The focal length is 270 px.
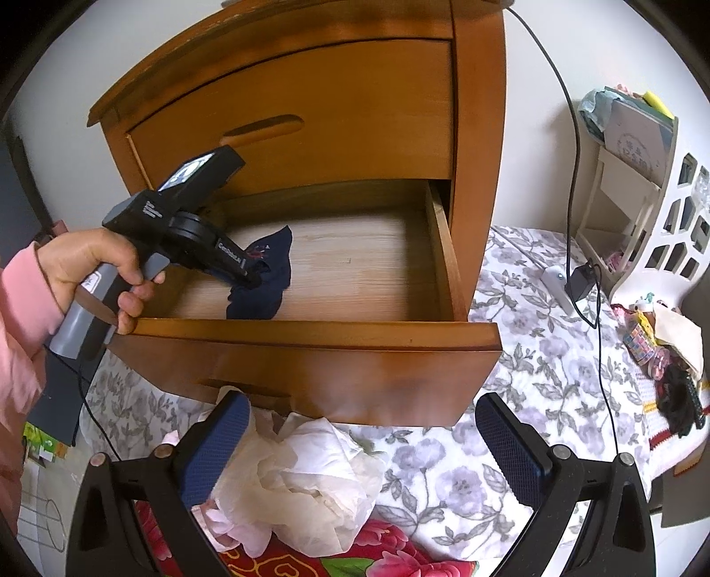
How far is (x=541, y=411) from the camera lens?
0.331 metres

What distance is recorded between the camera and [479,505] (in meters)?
0.264

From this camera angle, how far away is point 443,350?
0.134m

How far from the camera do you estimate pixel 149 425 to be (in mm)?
372

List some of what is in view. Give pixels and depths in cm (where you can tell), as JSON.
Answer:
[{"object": "open wooden drawer", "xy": [311, 329], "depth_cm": 15.1}, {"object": "white shelf", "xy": [644, 187]}, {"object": "floral bedspread", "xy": [533, 355], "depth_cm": 39.2}]

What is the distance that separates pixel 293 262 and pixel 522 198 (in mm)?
605

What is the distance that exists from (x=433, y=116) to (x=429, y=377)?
0.223 m

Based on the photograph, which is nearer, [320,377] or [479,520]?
[320,377]

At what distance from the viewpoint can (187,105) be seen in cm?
18.6

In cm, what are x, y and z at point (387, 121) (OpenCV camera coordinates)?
(2.5, -17.4, 20.8)

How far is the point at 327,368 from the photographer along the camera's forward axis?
0.161 m

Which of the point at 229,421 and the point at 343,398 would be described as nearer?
the point at 229,421

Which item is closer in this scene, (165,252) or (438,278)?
(165,252)

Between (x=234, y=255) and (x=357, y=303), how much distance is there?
5.28 inches

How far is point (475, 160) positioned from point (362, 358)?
215 mm

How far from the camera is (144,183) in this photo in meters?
0.252

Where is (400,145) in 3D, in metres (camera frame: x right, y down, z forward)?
(0.038, -0.157, 0.226)

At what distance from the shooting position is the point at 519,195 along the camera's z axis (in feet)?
1.876
